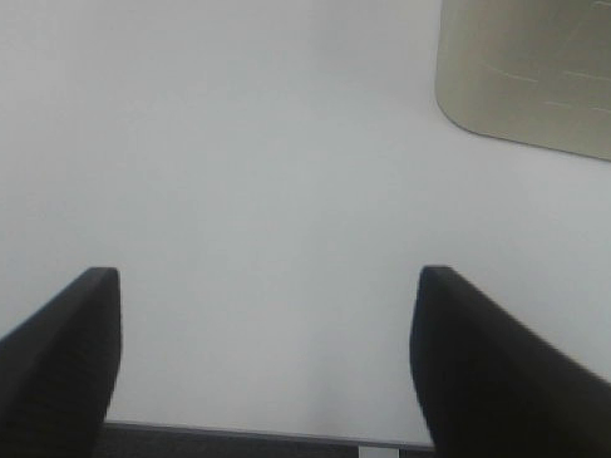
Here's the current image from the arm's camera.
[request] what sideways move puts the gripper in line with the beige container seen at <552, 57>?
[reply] Right 145 mm
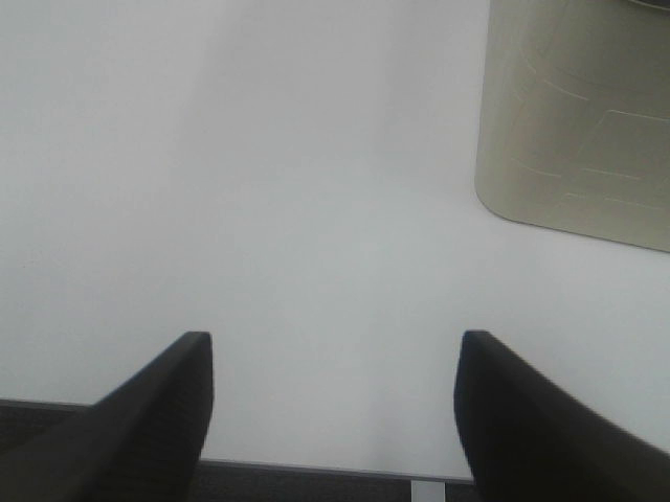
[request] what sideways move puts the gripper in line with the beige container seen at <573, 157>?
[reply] Right 146 mm
